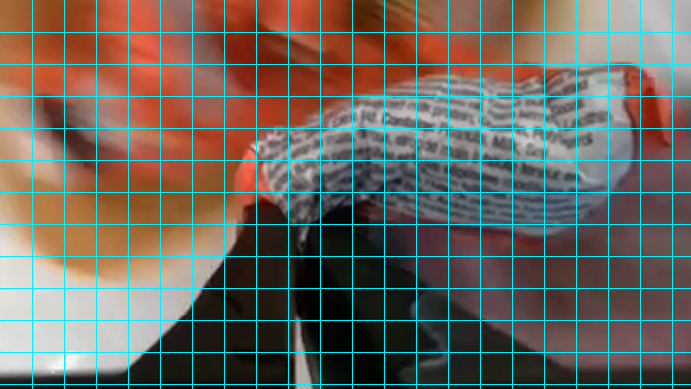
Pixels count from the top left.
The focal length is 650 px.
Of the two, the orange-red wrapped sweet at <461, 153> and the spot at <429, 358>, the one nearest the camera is the spot at <429, 358>.
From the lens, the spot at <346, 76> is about 7 inches away.
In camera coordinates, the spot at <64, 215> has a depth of 7 inches.
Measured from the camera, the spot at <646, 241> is 7 inches away.
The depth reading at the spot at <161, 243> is 7 inches.
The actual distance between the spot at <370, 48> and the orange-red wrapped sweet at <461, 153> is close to 3 inches.
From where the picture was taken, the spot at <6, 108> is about 7 inches away.
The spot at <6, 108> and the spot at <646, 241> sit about 7 inches from each other.
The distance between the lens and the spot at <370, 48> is 6 inches.
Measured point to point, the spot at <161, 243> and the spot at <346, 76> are 3 inches apart.
